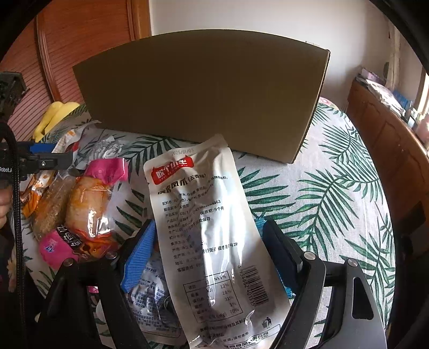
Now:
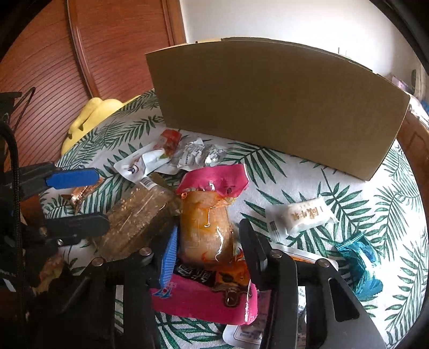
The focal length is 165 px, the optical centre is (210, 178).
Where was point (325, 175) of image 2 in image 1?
hidden
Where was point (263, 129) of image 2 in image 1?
[160, 120]
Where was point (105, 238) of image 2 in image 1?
[36, 221]
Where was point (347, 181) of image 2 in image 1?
[258, 165]
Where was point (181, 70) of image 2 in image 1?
[94, 78]
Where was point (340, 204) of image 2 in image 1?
hidden
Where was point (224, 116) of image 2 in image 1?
[129, 113]
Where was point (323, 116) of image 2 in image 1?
[208, 97]
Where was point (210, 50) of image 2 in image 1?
[108, 57]
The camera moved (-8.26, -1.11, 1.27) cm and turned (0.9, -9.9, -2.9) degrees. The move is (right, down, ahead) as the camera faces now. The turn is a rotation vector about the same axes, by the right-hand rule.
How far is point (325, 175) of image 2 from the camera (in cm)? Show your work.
Match in image 1: hidden, so can't triangulate
Depth by eye ≈ 15.4 cm
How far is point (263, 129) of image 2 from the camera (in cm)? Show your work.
Match in image 1: (160, 120)
Lens distortion: too large to triangulate
Depth by eye ≈ 17.3 cm
